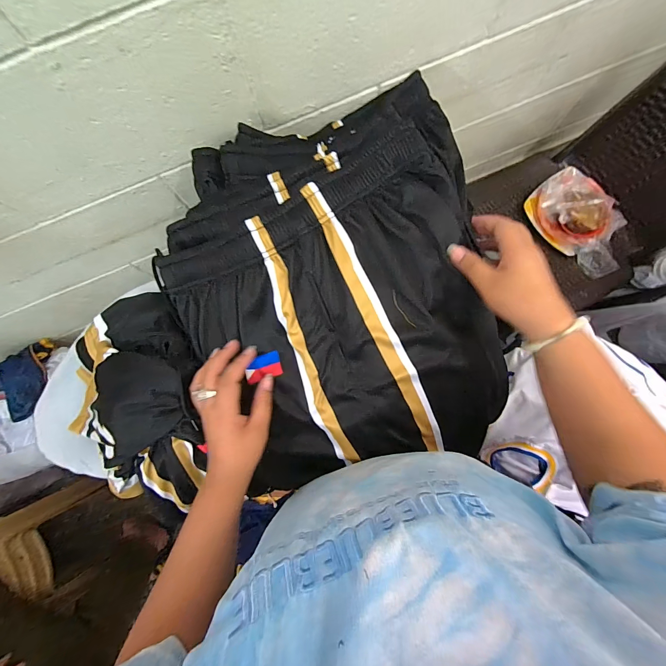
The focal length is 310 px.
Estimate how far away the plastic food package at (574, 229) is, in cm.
83.6
